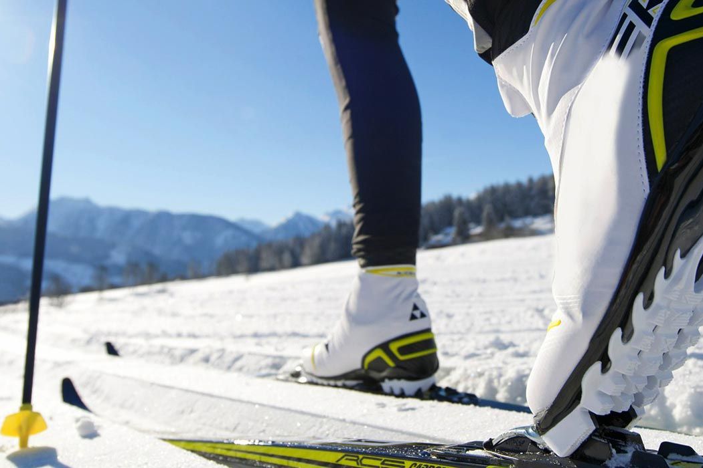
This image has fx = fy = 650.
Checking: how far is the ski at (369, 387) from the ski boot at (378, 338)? 106 millimetres.
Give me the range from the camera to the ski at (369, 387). 1117 millimetres.
